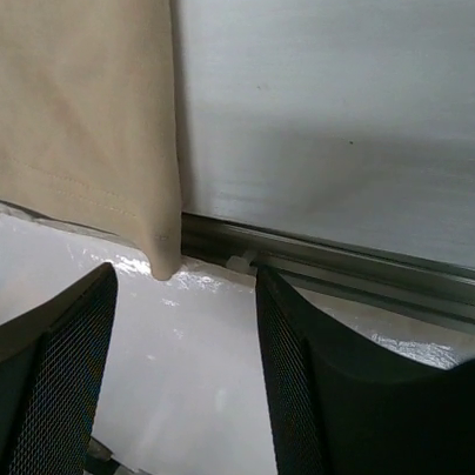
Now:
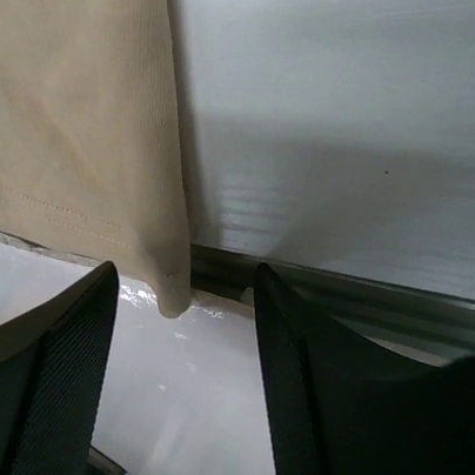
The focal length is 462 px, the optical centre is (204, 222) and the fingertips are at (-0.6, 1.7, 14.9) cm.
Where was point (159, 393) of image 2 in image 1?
[148, 363]
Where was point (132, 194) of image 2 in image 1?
[131, 165]
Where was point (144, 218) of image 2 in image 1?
[141, 188]
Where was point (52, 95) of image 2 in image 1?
[63, 71]
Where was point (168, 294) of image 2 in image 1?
[160, 256]
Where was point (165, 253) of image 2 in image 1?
[159, 218]
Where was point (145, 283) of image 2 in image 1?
[139, 251]
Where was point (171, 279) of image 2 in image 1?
[163, 241]
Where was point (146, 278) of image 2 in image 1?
[140, 244]
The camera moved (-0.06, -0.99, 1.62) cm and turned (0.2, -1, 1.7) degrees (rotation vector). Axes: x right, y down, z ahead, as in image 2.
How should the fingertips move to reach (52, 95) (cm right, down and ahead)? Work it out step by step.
Match in image 1: (63, 71)
Lens distortion: small
Corrected for the turn = (63, 71) rotated by (-0.2, 1, -1.7) degrees = (68, 78)
Shift in y = 78 - 95 = -17 px
Pixels from centre = 78 - 222 = -144 px
Depth = (focal length × move down - pixels from centre × move ahead) / shift = (462 × (-0.99) - (-144) × 1.62) / (-17) = (-457.38 - (-233.28)) / (-17) = -224.1 / (-17) = 13.2 cm
Right of the camera = (x - centre x) × depth / focal length = (52 - 204) × 13.2 / 462 = -4.3 cm
Down from the camera = (y - centre y) × depth / focal length = (95 - 222) × 13.2 / 462 = -3.6 cm
Offset = (right, down, depth) - fingertips = (-4.3, -3.6, 13.2) - (-0.6, 1.7, 14.9) = (-3.7, -5.3, -1.7) cm
Between the fingers? no
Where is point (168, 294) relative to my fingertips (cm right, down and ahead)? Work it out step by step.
Match in image 1: (160, 256)
Lens distortion: small
Corrected for the turn = (160, 256) rotated by (-0.2, 1, -1.7) degrees = (169, 259)
Shift in y = 259 - 294 = -35 px
Pixels from centre = 259 - 222 = 37 px
Depth = (focal length × move down - pixels from centre × move ahead) / shift = (462 × (-0.99) - 37 × 1.62) / (-35) = (-457.38 - 59.94) / (-35) = -517.32 / (-35) = 14.8 cm
Right of the camera = (x - centre x) × depth / focal length = (168 - 204) × 14.8 / 462 = -1.2 cm
Down from the camera = (y - centre y) × depth / focal length = (294 - 222) × 14.8 / 462 = 2.3 cm
Offset = (right, down, depth) - fingertips = (-1.2, 2.3, 14.8) - (-0.6, 1.7, 14.9) = (-0.6, 0.6, -0.1) cm
Between the fingers? yes
